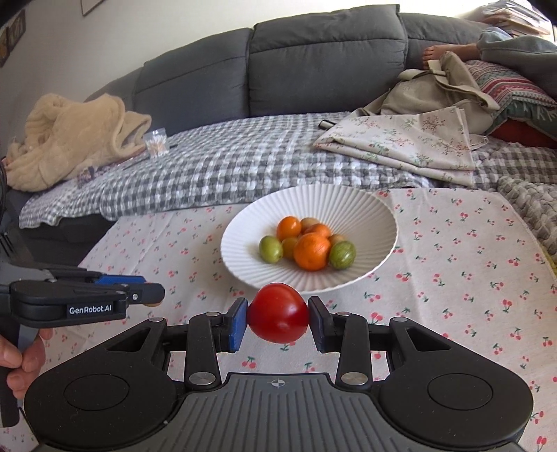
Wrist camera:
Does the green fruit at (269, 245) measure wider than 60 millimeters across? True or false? False
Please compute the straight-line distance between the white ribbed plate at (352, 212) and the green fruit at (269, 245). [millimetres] 127 millimeters
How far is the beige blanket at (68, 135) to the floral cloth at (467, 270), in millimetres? 1431 millimeters
